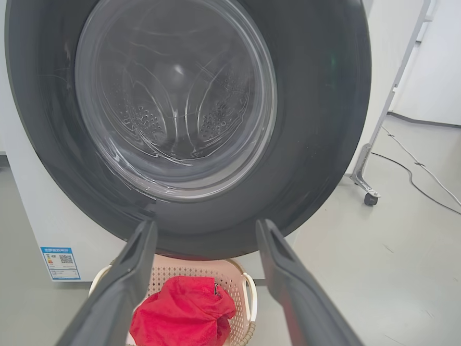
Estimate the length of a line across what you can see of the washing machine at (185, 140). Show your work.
Actual size ≈ 46.4 cm
Endpoints: (3, 140), (358, 140)
Size in the image = 358 - 3 = 355 px
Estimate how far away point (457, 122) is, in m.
2.27
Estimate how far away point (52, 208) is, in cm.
43.5
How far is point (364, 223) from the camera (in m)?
0.95
